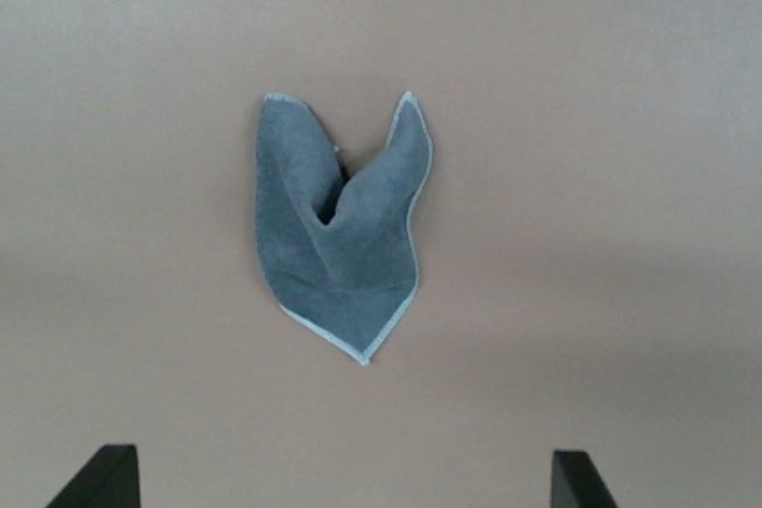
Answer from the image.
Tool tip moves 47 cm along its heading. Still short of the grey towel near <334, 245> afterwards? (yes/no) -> No
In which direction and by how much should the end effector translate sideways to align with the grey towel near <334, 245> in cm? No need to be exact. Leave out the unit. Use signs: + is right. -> -3
